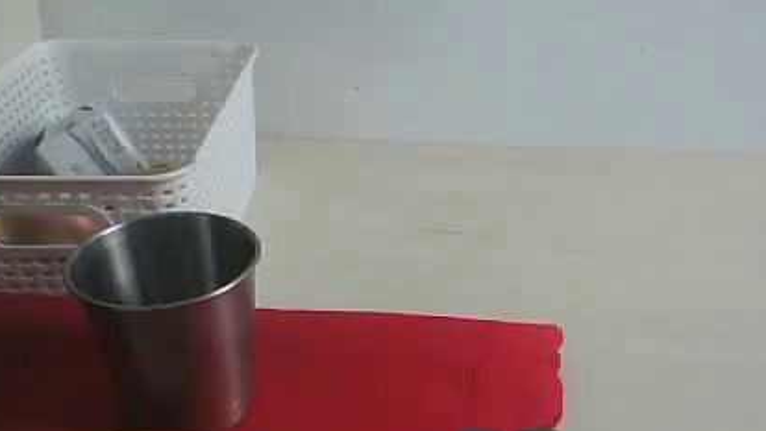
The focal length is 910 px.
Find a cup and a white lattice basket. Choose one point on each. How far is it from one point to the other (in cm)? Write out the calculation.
Cup: pixel (163, 283), depth ≈ 41.6 cm
White lattice basket: pixel (180, 95), depth ≈ 62.9 cm
Offset across the image ≈ 13.8 cm
Depth offset = 62.9 - 41.6 = 21.3 cm
Straight-line distance = √(offset across the image² + depth offset²) = √(13.8² + 21.3²) = 25.4 cm
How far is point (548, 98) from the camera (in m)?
0.676
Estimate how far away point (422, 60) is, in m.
0.664
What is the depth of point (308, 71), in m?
0.674
